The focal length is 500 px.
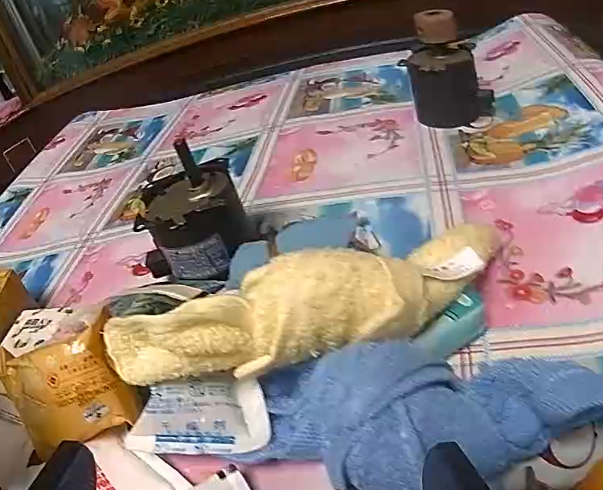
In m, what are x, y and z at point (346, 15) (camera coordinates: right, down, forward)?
(0.119, -0.576, 1.144)

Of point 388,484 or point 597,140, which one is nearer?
point 388,484

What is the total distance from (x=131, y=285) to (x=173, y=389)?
149 millimetres

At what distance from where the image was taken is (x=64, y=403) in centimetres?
20.2

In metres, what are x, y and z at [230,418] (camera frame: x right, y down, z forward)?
(-0.029, 0.071, 0.194)

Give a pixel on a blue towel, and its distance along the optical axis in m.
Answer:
[434, 405], 0.151 m

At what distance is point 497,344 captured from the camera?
211 millimetres

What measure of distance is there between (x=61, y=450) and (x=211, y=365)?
95 mm

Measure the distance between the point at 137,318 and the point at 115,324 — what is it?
11 mm

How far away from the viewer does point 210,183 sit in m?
0.284

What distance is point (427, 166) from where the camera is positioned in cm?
34.8

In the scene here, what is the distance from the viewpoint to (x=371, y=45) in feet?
2.038

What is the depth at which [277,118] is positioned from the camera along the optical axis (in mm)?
490

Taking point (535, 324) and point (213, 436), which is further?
point (535, 324)

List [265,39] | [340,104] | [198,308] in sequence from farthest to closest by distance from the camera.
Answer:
[265,39]
[340,104]
[198,308]

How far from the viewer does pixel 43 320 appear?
282mm

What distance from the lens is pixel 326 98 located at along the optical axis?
50.3 cm

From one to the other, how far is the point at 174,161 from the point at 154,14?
0.994 m
